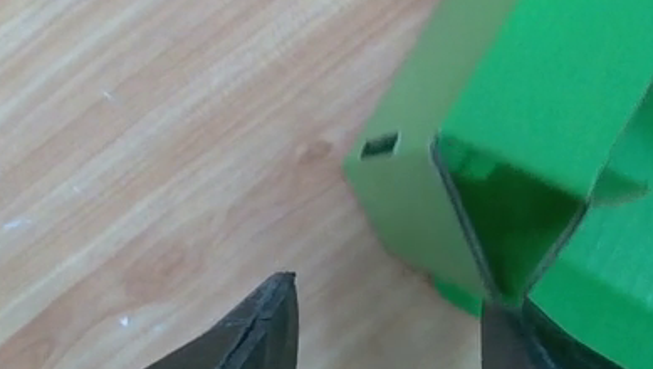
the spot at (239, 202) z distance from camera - 0.19 m
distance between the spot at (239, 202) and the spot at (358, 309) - 0.04 m
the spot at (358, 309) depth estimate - 0.18 m
